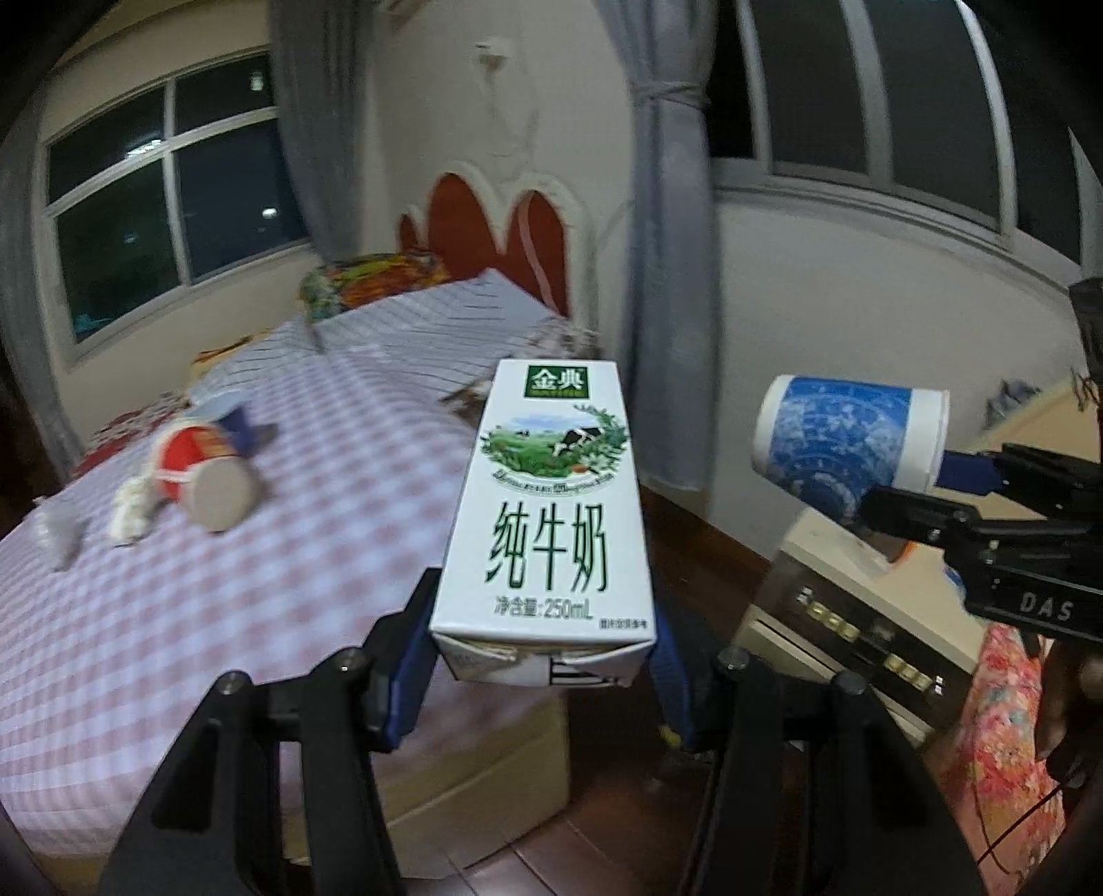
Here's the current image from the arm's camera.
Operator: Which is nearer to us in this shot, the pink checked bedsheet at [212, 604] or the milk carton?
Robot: milk carton
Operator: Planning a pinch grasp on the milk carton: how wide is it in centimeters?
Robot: 5.0
